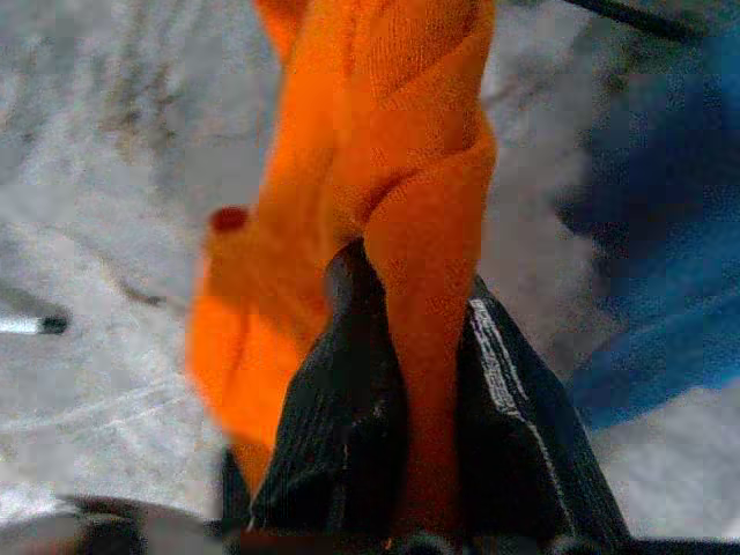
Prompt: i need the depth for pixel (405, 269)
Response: 6.1 centimetres

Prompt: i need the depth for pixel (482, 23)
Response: 7.1 centimetres

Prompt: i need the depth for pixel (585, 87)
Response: 76.6 centimetres

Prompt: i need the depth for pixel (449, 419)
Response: 5.8 centimetres

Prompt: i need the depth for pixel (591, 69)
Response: 77.6 centimetres

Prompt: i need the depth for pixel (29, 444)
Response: 69.5 centimetres

